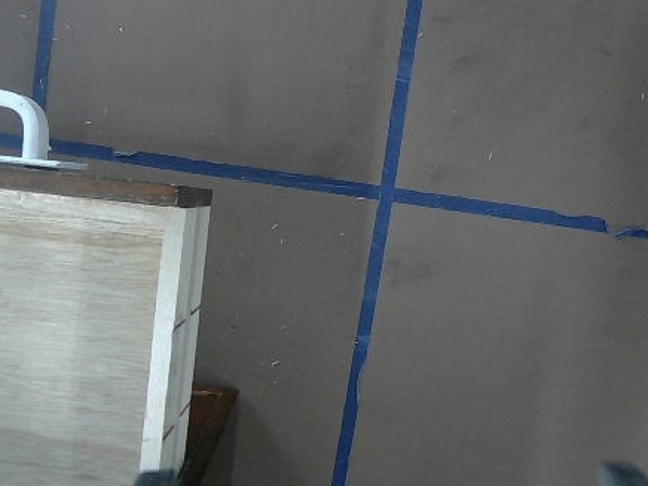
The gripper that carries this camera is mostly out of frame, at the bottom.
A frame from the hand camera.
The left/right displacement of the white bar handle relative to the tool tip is 6.0 in left.
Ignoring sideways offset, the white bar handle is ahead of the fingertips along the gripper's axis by 6.6 in.
